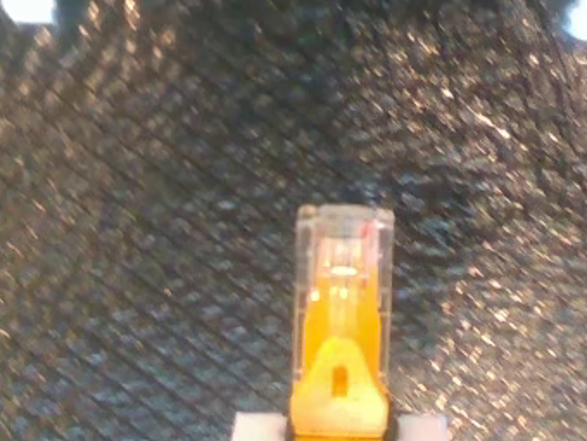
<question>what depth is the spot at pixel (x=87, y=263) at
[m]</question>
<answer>0.380m</answer>
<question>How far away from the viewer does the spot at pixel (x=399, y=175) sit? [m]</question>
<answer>0.370m</answer>
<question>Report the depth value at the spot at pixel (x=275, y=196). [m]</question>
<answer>0.374m</answer>
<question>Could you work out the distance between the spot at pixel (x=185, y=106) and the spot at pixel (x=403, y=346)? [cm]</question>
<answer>11.5cm</answer>
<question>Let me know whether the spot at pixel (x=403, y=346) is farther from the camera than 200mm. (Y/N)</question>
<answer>Y</answer>
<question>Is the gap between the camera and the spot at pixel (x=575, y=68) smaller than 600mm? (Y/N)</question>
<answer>Y</answer>
